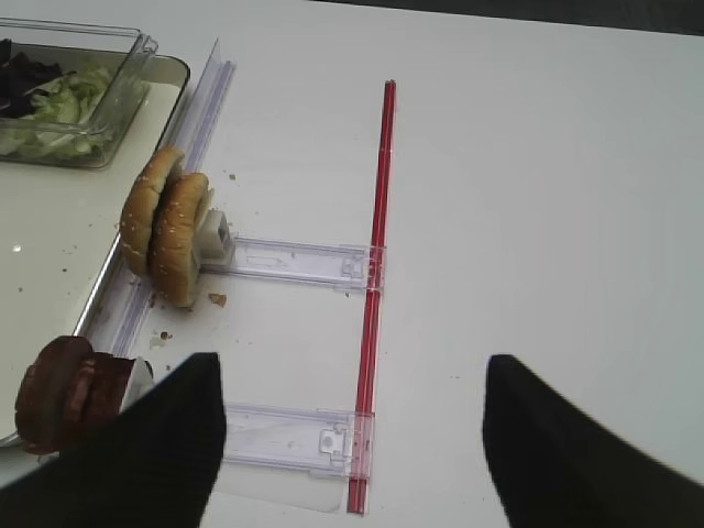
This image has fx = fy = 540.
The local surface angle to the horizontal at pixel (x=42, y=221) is 0 deg.
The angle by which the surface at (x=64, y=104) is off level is 1 deg.
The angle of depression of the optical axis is 55 deg.
